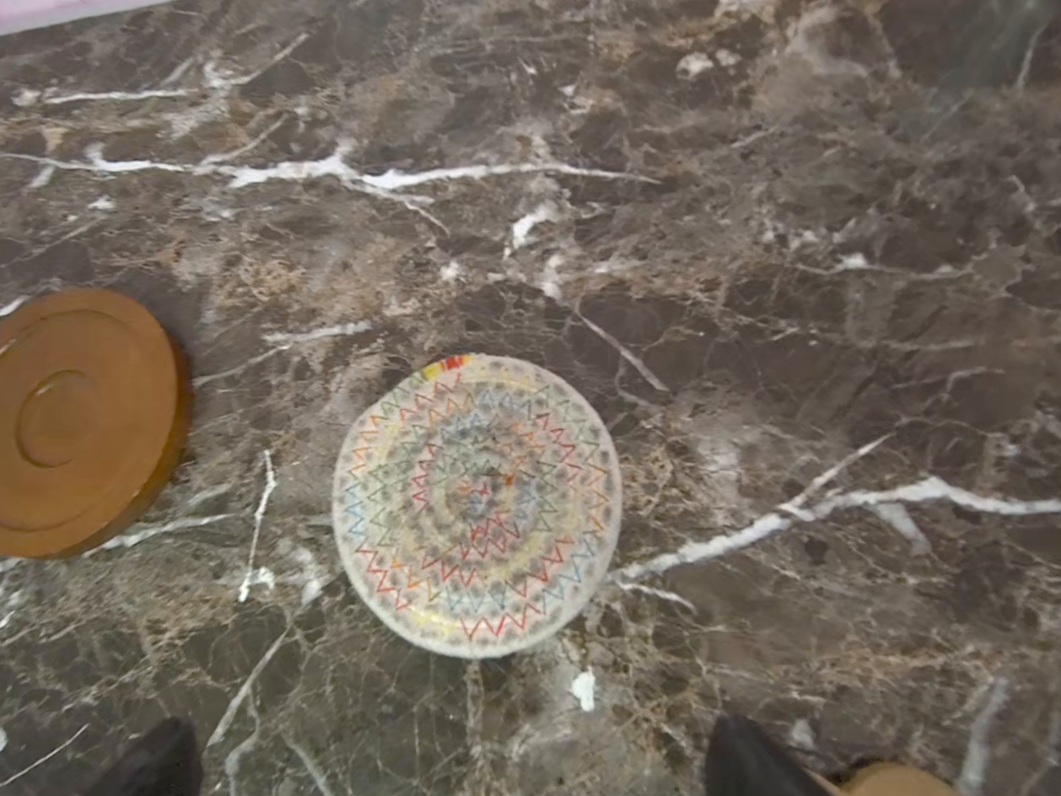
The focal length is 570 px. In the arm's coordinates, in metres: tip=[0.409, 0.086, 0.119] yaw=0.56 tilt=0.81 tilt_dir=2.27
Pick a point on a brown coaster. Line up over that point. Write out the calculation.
Brown coaster: pixel (61, 430)
Going straight down, the gripper lands at: (486, 688)
Offset right in the picture ≈ -0.174 m
Offset up in the picture ≈ 0.093 m
Picture right, in the arm's axes = (cos(yaw), sin(yaw)) = (cos(0.56), sin(0.56)) = (0.847, 0.531)
Picture up, in the arm's axes = (-sin(yaw), cos(yaw)) = (-0.531, 0.847)
Move = offset right × picture right + offset up × picture up = -0.174 × (0.847, 0.531) + 0.093 × (-0.531, 0.847) = (-0.197, -0.014) m
New position = tip + move = (0.409, 0.086) + (-0.197, -0.014) = (0.212, 0.072) m
Length of the move = √((-0.197)² + (-0.014)²) = 0.197 m
Lined up before moving (within 0.02 m)? 0.197 ≥ 0.02, so no
